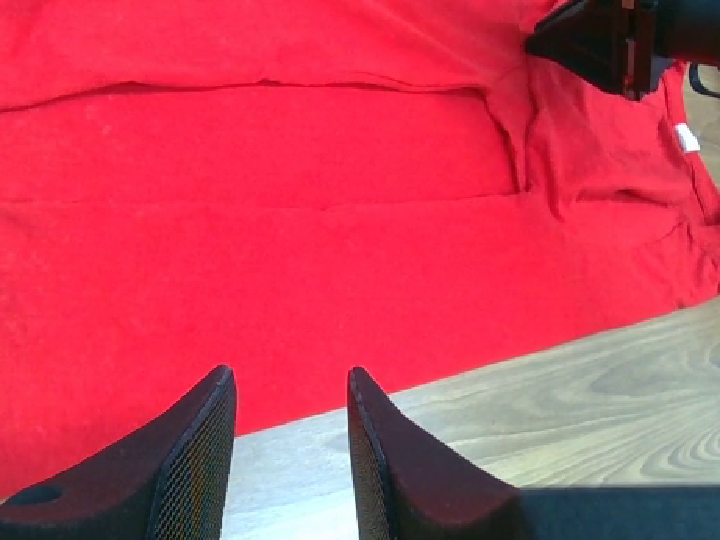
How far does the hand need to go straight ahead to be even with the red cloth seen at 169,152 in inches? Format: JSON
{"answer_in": 6.7}
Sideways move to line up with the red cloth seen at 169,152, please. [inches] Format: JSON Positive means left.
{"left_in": 2.5}
